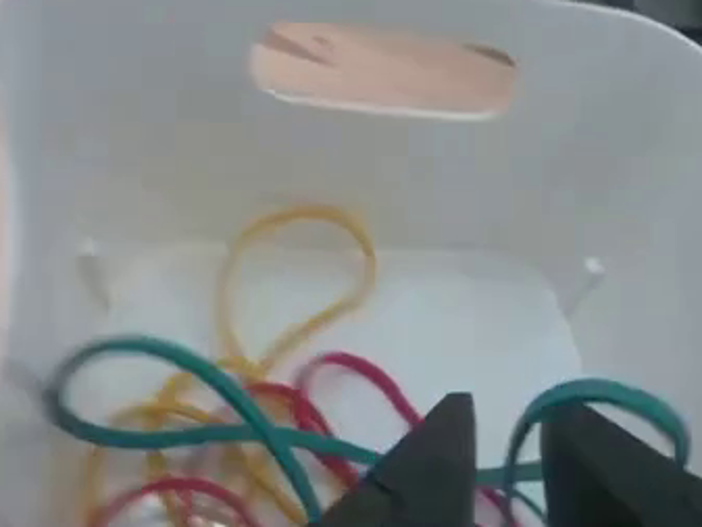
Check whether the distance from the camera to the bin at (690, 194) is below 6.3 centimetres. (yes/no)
no
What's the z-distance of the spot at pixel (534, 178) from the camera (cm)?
17.7 centimetres
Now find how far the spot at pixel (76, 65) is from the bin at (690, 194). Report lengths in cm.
13.0 centimetres
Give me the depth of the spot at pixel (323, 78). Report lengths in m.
0.233 metres
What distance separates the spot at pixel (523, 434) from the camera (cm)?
16.4 centimetres
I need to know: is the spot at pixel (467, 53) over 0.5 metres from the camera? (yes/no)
no
